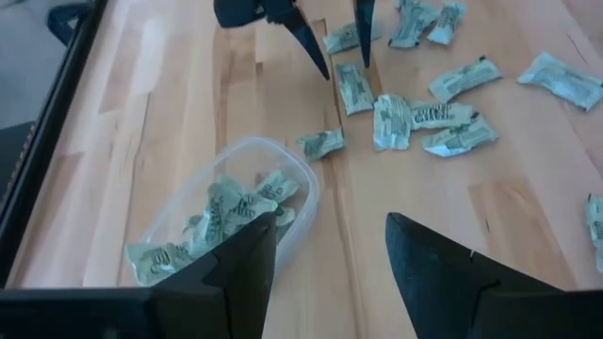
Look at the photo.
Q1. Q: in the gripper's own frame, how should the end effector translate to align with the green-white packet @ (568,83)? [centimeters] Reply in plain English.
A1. Depth aside, aligning with the green-white packet @ (568,83) needs a move of 20.0 centimeters right and 4.0 centimeters up.

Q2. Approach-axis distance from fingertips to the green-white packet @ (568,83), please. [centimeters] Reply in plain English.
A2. To be level with the green-white packet @ (568,83), the gripper must still advance 15.5 centimeters.

